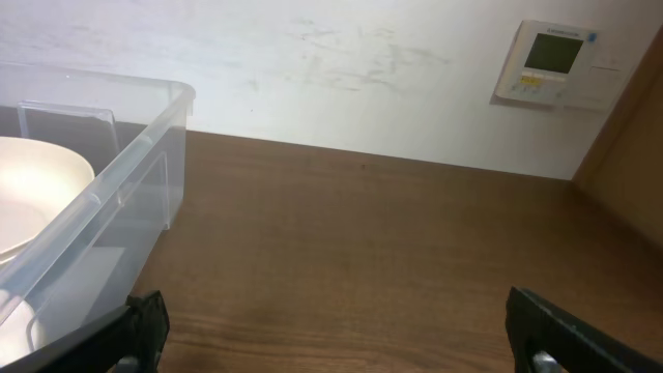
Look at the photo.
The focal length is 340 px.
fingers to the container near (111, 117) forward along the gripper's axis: 11.7 in
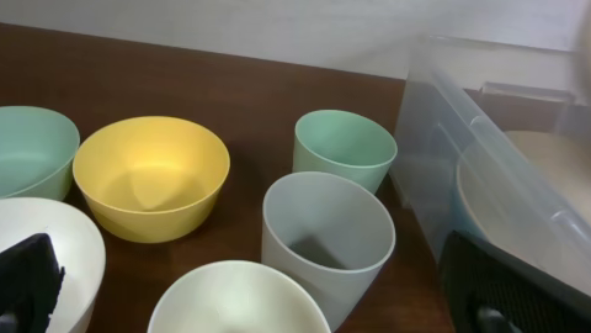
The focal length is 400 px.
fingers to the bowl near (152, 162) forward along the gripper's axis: 9.5 in
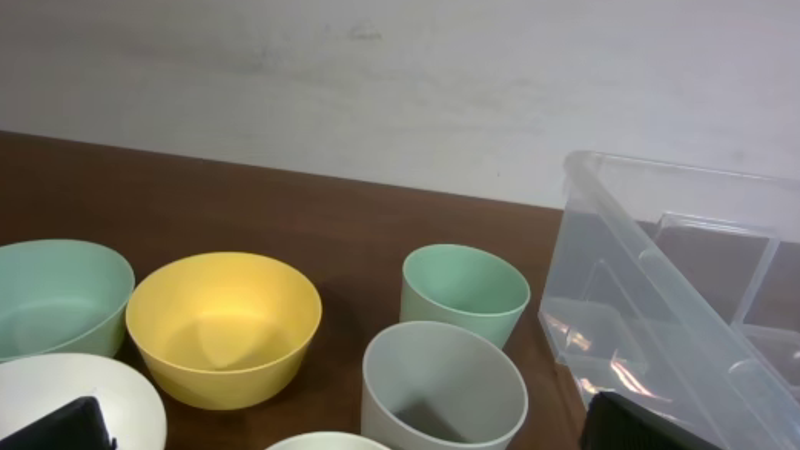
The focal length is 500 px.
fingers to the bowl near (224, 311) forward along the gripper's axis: 9.4 in
